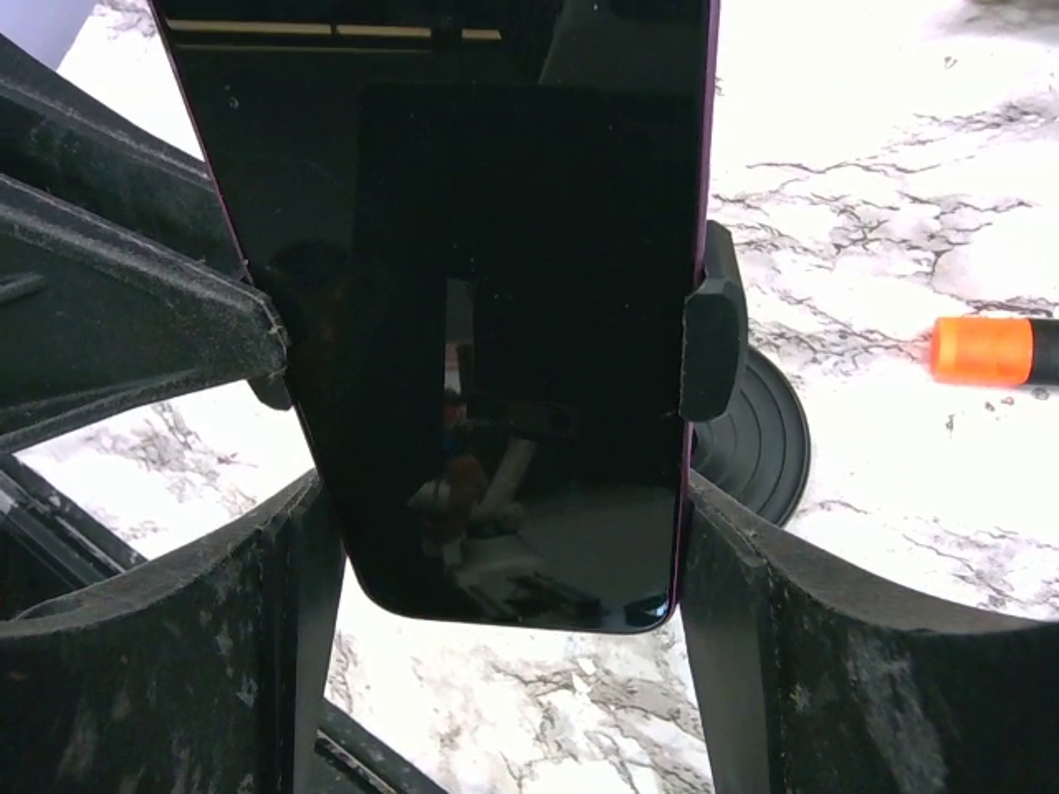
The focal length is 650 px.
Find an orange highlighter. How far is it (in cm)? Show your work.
Location: (983, 351)
Edge pixels: (993, 384), (996, 318)
Apparent size = √((996 - 993)² + (384 - 318)²) = 66 px
Real size ≈ 2.7 cm
Depth = focal length × real size / apparent size = 650 × 2.7 / 66 = 26.6 cm
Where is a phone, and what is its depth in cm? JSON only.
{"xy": [460, 181], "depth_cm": 8.7}
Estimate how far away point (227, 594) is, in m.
0.087
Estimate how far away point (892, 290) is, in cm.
29.2
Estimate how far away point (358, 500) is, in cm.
12.8
